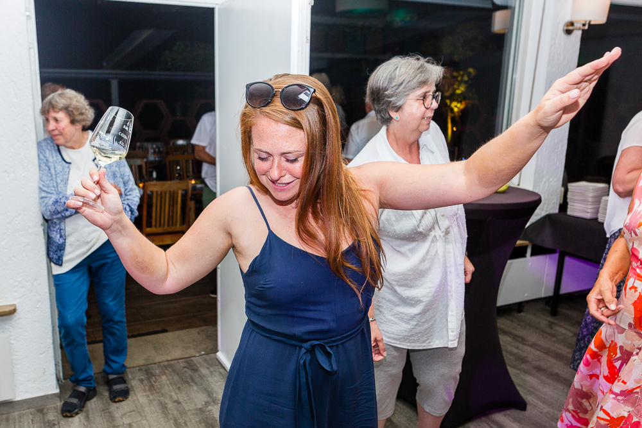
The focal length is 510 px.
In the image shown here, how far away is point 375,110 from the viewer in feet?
6.25

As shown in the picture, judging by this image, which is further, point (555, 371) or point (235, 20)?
point (555, 371)

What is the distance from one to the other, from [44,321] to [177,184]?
1902 mm

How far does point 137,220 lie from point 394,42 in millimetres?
3797

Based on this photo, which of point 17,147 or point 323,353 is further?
point 17,147

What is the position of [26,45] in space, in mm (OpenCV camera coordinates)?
(-1315, -750, 2287)

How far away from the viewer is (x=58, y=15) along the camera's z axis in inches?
335

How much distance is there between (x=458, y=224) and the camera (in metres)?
1.85

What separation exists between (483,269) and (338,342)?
122 centimetres

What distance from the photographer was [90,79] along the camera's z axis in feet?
32.3

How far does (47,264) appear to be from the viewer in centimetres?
256

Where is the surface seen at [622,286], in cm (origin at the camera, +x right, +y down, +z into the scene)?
(135, 32, 229)

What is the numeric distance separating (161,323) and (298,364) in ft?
8.87

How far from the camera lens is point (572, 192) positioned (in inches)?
150

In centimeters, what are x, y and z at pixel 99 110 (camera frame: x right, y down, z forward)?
(-413, -192, 955)

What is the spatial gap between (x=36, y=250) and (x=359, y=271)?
195 cm

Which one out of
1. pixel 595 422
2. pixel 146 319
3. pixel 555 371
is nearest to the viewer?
pixel 595 422

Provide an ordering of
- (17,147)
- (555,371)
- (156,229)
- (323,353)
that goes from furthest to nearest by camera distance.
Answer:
(156,229) → (555,371) → (17,147) → (323,353)

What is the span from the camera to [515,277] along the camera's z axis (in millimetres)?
3889

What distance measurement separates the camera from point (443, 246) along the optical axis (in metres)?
1.84

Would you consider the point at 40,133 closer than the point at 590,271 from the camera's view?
Yes

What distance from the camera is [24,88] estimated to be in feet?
7.61

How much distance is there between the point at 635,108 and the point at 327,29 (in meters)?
3.57
